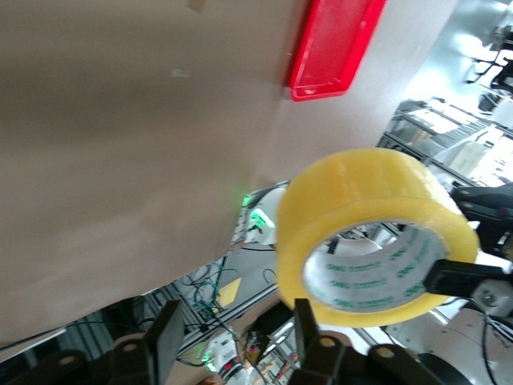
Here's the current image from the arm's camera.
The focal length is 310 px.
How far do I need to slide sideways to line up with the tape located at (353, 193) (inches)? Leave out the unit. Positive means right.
3.3
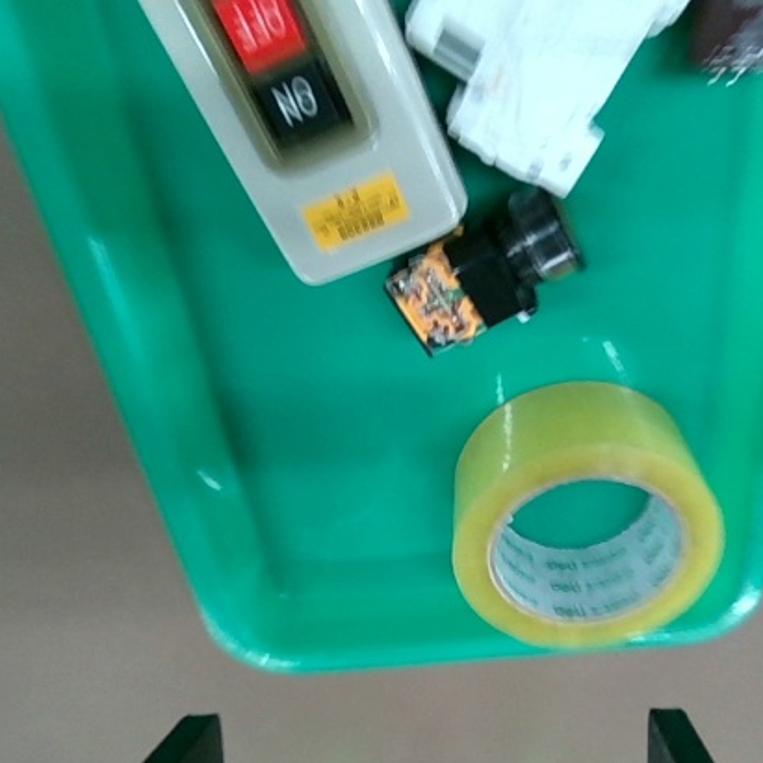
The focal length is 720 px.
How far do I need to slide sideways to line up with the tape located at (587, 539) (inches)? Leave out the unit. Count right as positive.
2.4
